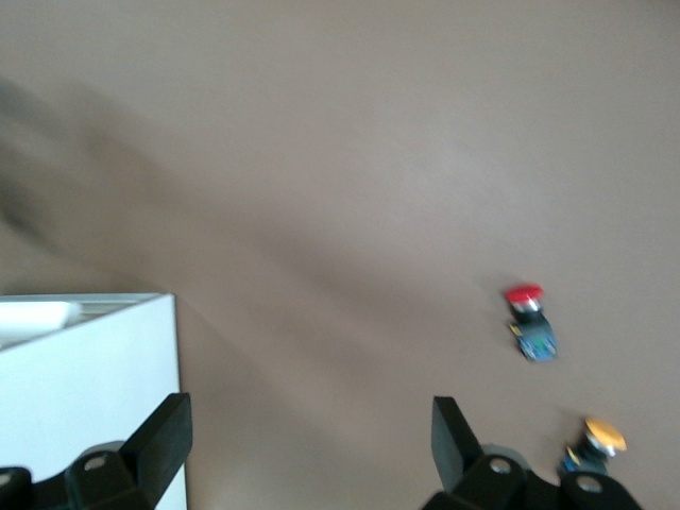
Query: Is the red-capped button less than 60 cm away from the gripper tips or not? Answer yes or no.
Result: Yes
